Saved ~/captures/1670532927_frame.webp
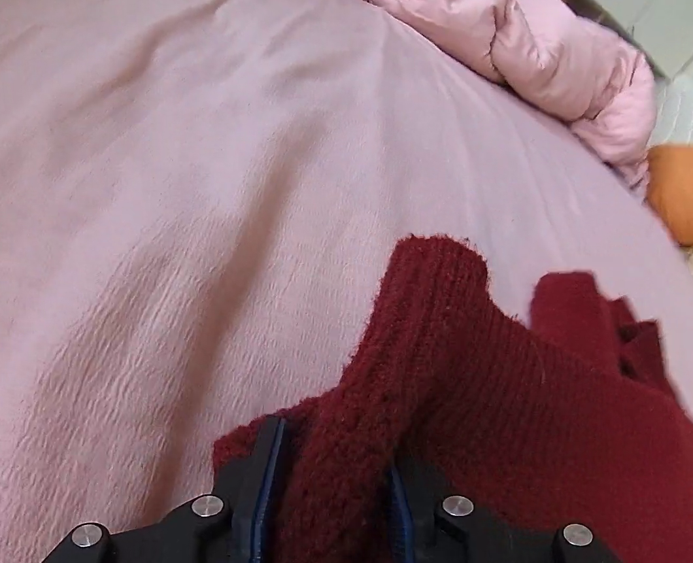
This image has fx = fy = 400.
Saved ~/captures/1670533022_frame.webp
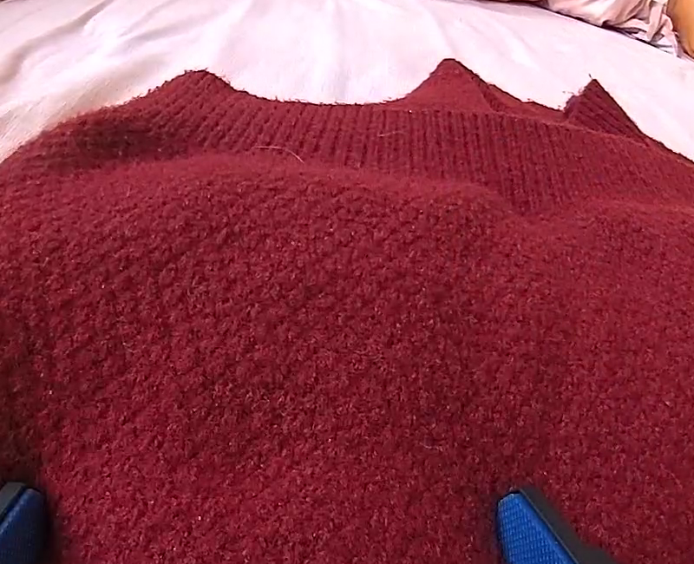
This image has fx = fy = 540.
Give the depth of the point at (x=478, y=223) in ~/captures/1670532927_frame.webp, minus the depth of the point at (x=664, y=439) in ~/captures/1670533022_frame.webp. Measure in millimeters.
122 mm
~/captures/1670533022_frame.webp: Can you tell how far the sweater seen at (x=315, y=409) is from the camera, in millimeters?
114 mm
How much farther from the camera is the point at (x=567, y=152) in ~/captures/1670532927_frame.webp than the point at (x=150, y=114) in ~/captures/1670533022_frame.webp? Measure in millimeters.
340 mm
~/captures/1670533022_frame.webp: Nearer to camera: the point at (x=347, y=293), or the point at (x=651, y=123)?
the point at (x=347, y=293)
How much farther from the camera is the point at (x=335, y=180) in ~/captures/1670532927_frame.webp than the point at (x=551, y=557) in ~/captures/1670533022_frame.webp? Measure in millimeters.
108 mm
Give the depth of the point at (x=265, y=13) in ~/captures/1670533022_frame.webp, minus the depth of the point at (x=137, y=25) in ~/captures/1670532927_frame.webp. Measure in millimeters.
272 mm
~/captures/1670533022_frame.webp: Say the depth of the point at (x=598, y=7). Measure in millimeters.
709 mm
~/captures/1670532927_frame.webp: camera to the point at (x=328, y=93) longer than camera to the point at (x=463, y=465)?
yes
